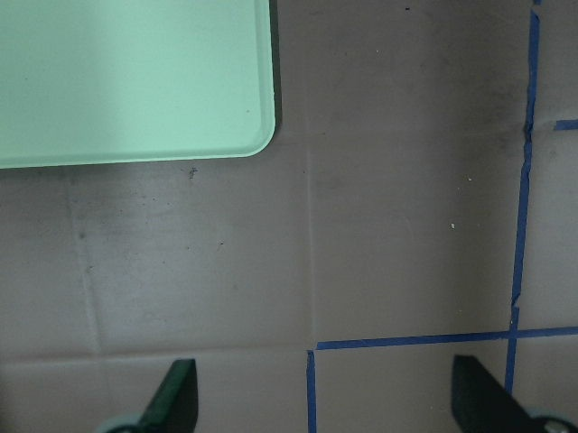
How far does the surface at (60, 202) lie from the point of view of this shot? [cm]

~43.8 cm.

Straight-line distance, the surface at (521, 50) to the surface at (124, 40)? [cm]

~39.1 cm.

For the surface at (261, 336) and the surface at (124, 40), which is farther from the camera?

The surface at (261, 336).

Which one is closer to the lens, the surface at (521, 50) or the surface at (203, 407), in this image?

The surface at (521, 50).

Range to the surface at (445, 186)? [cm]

~44.7 cm.

